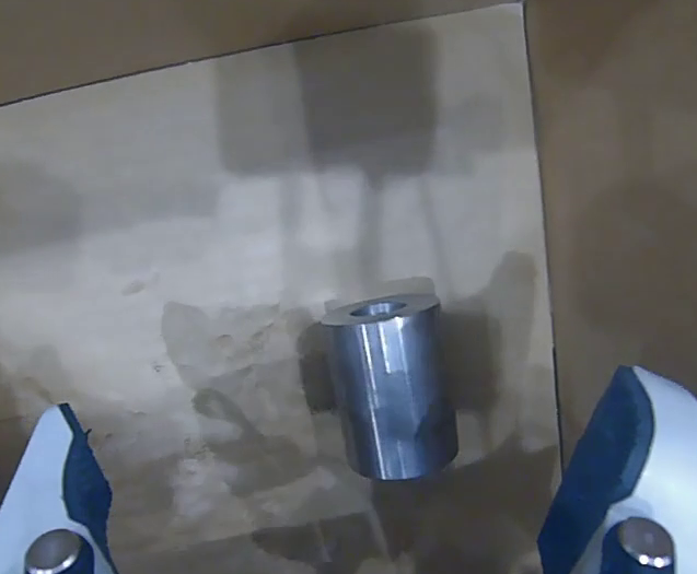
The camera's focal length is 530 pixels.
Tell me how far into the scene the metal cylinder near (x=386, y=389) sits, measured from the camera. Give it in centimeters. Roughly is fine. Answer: 16 centimeters.
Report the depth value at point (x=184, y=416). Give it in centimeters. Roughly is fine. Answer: 19 centimeters.
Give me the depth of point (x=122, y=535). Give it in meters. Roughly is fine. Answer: 0.19 meters.
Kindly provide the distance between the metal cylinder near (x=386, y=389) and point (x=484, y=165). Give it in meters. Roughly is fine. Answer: 0.08 meters.
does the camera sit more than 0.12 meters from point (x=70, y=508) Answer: No.
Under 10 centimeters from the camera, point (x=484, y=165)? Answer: No.
